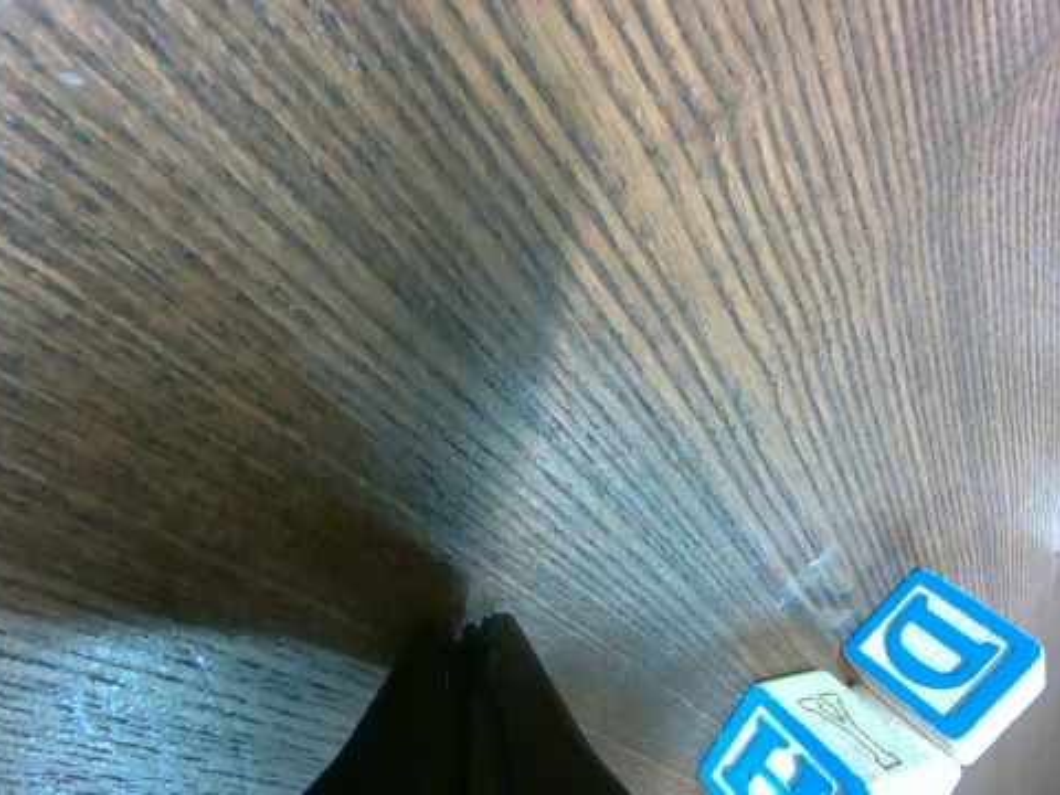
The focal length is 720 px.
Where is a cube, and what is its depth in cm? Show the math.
Location: (939, 654)
Edge pixels: (902, 714), (993, 612)
Size in the image = sqrt((993 - 902)^2 + (714 - 612)^2) = 137 px
Physical size ≈ 3.2 cm
Depth = focal length * physical size / size in the image = 720 * 3.2 / 137 = 16.8 cm
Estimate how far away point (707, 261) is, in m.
0.089
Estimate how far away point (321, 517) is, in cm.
7.8
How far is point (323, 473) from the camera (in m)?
0.075
